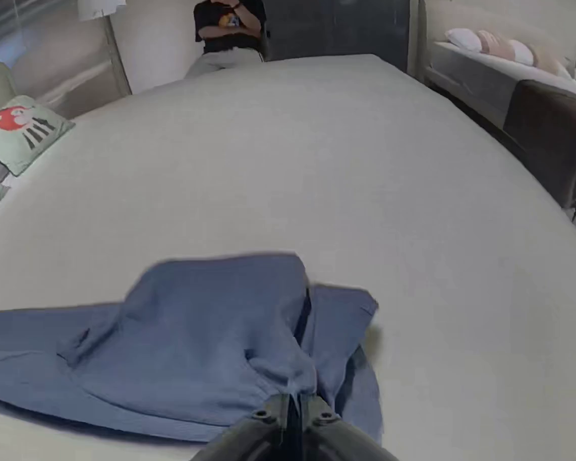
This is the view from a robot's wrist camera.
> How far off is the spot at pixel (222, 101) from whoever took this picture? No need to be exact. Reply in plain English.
It's 748 millimetres away.
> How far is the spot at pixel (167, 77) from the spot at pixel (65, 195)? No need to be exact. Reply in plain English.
Looks like 2498 millimetres.
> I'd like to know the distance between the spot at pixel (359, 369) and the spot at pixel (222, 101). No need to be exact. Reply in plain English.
It's about 766 millimetres.
